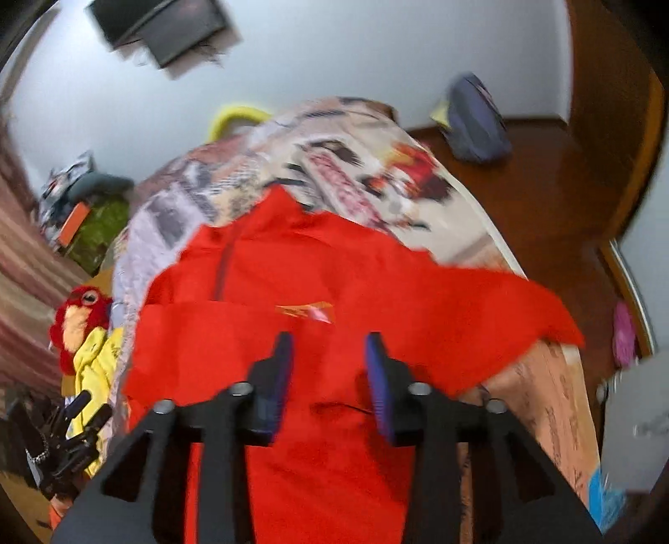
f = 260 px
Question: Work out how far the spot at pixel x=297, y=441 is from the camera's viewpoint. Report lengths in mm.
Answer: 199

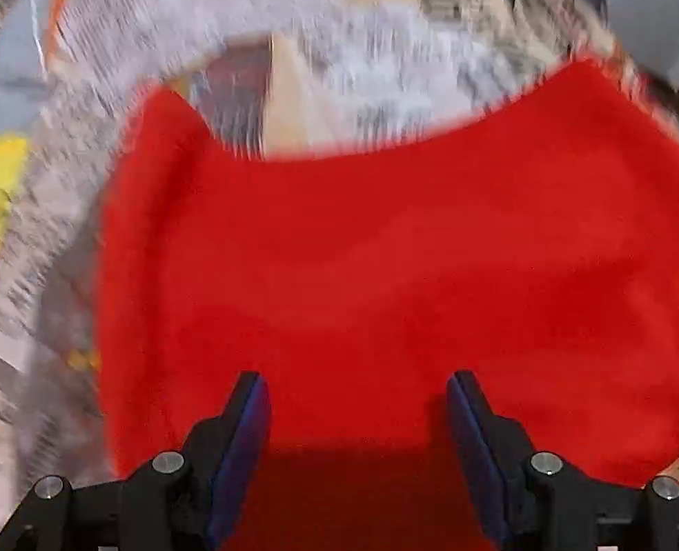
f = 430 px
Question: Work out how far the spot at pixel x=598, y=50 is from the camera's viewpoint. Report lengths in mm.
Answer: 396

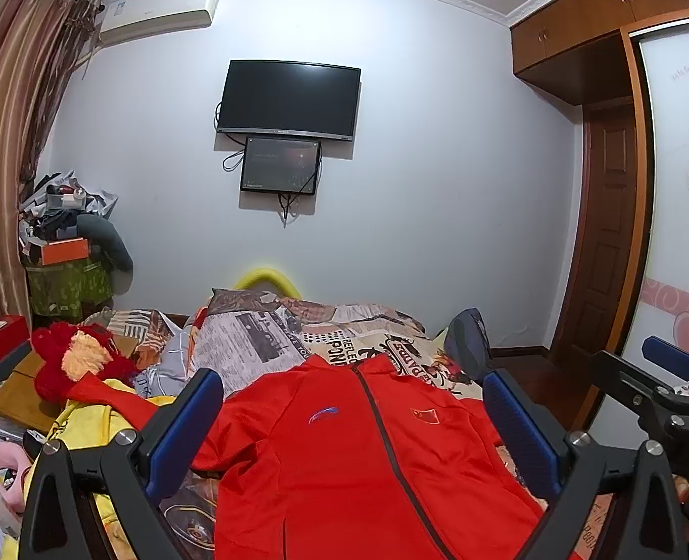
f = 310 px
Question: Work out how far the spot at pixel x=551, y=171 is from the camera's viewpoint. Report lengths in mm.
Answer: 1723

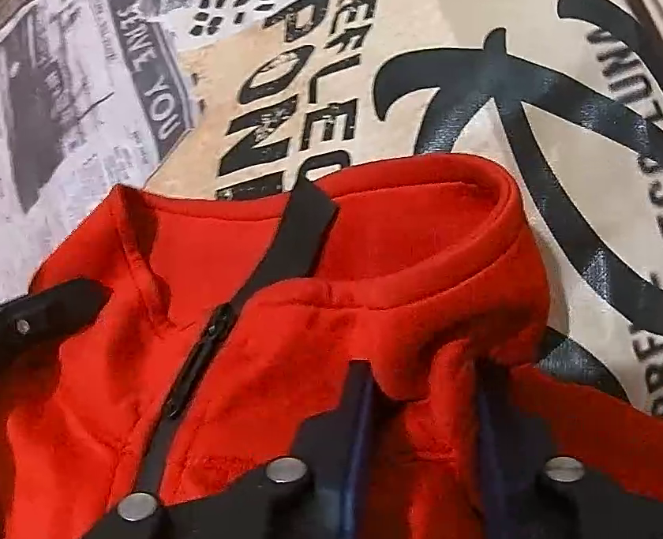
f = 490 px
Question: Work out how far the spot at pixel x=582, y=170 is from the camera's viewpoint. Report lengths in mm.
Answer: 114

